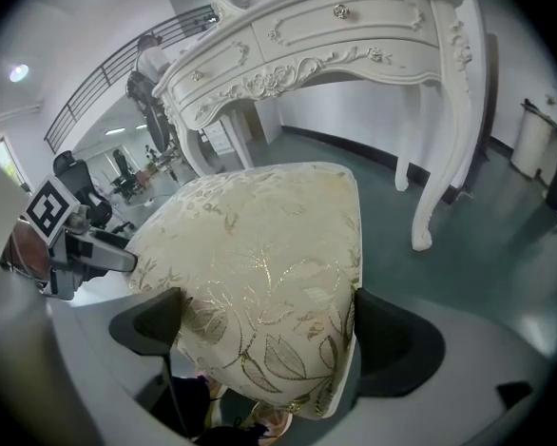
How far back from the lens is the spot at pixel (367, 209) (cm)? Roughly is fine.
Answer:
About 68cm.
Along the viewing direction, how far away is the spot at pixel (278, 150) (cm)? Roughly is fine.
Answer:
About 150cm.
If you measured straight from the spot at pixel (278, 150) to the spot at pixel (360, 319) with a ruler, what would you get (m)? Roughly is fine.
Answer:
About 1.67m.
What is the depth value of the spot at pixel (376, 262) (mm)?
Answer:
About 503mm.
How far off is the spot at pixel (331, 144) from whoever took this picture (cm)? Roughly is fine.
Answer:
About 128cm.
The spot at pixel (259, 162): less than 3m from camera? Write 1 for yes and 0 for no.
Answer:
1
